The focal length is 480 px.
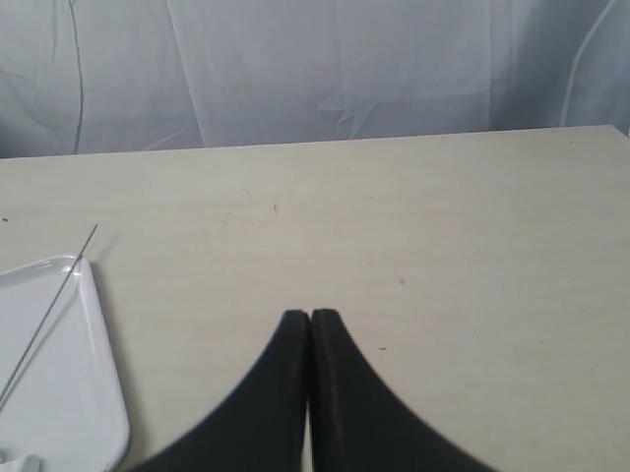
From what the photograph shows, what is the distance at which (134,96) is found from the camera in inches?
32.14

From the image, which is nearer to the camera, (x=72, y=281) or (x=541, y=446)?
(x=541, y=446)

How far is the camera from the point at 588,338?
35.0 cm

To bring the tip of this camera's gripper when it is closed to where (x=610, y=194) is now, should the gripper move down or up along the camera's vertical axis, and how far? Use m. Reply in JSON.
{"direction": "up", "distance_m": 0.055}

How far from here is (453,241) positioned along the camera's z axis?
1.519ft

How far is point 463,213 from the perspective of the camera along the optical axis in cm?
50.1

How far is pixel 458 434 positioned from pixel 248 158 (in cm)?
45.7

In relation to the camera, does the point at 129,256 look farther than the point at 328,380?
Yes

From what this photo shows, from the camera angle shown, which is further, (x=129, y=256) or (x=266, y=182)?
(x=266, y=182)

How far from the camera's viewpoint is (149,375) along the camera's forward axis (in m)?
0.354

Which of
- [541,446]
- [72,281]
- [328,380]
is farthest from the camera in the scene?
[72,281]

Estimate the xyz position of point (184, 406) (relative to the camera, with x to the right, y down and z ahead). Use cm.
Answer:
(-8.7, 12.8, 32.9)

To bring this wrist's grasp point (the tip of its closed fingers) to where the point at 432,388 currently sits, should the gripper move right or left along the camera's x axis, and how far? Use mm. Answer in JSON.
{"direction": "right", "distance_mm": 79}

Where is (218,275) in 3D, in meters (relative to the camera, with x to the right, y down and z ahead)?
(-0.088, 0.055, 0.447)

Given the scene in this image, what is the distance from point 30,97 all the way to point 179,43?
1.003ft

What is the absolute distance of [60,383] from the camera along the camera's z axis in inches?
13.84

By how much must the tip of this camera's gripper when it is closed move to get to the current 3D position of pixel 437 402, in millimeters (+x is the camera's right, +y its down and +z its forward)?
(80, 89, 195)

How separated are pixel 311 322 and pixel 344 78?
69.4 cm

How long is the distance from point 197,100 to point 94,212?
0.308 meters

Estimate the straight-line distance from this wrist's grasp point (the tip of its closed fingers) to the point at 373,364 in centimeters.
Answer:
24.1

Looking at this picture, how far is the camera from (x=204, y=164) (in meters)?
0.657

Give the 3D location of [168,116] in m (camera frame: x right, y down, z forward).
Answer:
(-0.246, -0.169, 0.828)

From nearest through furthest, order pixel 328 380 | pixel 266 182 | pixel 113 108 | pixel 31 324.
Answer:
pixel 328 380
pixel 31 324
pixel 266 182
pixel 113 108

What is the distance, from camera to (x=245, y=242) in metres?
0.490

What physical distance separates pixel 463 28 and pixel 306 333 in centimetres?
70.5

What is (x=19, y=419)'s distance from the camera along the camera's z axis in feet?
1.074

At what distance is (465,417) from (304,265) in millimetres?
194
